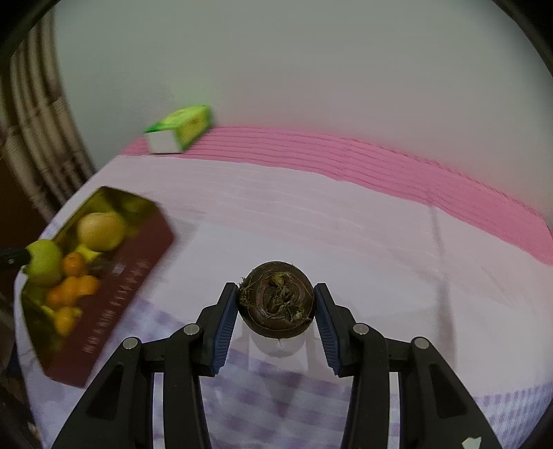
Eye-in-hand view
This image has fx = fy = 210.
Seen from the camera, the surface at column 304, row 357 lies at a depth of 0.15 meters.
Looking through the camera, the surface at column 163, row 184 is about 0.31 meters away.
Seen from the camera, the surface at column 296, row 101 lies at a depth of 0.35 meters.
